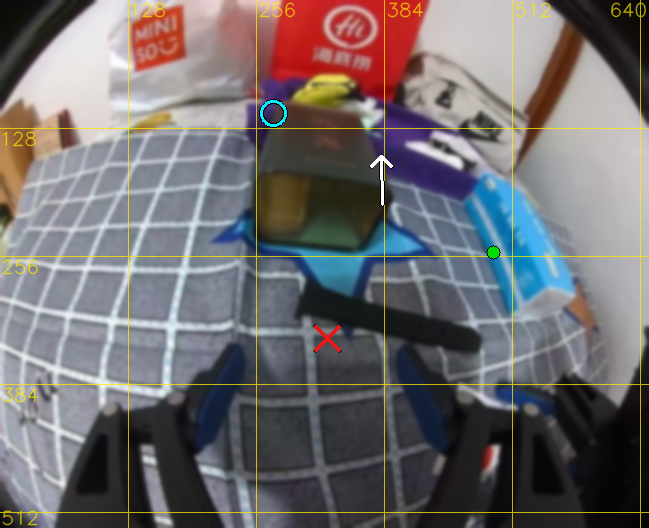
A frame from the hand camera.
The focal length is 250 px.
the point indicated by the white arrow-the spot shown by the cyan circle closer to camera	the spot shown by the cyan circle
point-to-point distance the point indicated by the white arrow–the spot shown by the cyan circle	12cm
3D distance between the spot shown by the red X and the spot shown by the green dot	20cm
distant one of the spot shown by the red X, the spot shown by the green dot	the spot shown by the green dot
